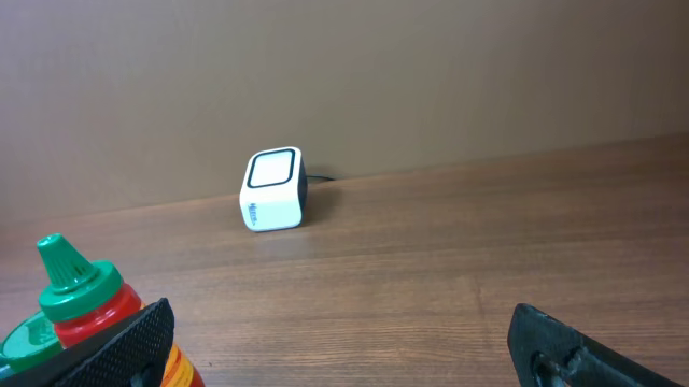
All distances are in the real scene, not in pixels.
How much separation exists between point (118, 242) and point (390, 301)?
0.486 meters

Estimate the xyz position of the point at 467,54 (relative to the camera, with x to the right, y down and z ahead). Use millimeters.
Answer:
(188, -205, 516)

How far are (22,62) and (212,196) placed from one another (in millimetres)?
389

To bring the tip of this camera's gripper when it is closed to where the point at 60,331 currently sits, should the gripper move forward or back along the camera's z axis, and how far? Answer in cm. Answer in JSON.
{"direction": "forward", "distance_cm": 9.2}

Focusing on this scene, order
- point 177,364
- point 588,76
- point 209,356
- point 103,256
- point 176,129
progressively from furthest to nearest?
point 176,129 > point 103,256 > point 588,76 > point 209,356 > point 177,364

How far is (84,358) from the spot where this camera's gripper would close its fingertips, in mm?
57

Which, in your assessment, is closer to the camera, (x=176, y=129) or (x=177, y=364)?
(x=177, y=364)

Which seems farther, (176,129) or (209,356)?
(176,129)

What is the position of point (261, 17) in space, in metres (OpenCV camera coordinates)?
(-0.121, -0.264, 0.525)

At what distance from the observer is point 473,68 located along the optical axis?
525 mm

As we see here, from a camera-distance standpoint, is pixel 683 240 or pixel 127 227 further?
pixel 127 227

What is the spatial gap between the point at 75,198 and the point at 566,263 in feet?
2.849

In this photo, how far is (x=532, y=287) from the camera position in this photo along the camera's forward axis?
1.073 feet

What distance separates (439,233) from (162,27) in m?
0.524

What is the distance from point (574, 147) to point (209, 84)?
609 millimetres

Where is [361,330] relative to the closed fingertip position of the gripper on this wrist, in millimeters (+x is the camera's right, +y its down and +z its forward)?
(18, 93, 226)

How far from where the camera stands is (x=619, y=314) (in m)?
0.284

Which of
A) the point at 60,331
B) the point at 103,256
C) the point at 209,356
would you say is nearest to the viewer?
the point at 60,331

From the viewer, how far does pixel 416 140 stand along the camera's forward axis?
1.925 ft

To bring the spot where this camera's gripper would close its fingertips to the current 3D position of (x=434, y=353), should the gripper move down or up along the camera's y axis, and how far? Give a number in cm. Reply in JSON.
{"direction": "down", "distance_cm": 9.8}

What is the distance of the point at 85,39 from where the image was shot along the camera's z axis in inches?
22.43

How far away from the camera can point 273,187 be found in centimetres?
50.3

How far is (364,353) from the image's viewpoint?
0.980ft

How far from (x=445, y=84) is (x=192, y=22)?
15.94 inches

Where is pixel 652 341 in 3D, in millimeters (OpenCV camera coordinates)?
(233, 111, 259)

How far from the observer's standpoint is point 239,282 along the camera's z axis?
1.382ft

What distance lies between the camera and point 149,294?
0.435 metres
